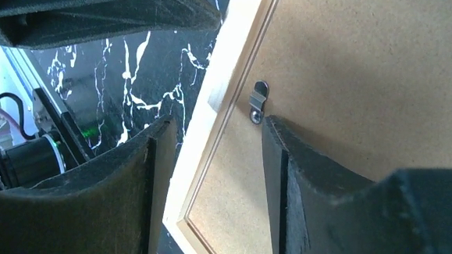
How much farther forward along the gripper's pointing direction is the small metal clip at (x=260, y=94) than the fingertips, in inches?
0.4 inches.
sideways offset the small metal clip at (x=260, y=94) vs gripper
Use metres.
0.019 metres right.
